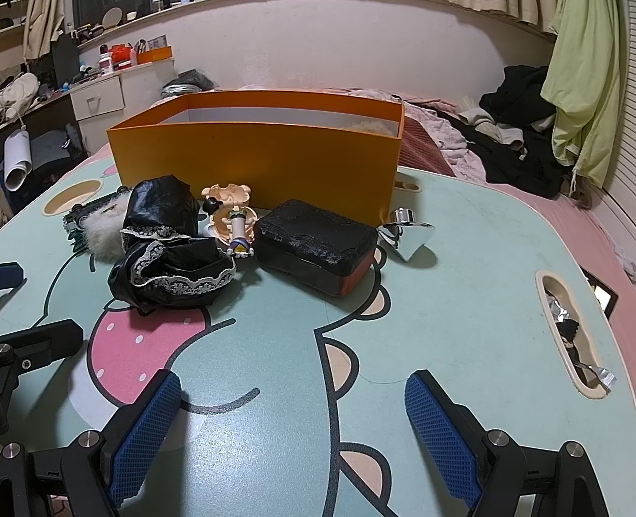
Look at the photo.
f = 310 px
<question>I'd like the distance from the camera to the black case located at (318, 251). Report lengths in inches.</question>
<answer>5.6</answer>
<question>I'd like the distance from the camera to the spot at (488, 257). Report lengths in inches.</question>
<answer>7.6</answer>
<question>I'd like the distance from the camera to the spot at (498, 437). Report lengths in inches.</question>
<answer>2.5</answer>
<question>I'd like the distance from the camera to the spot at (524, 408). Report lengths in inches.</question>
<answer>4.2</answer>
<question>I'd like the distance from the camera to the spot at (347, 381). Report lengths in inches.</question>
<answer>4.7</answer>
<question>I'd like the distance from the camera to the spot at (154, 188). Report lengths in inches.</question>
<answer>5.8</answer>
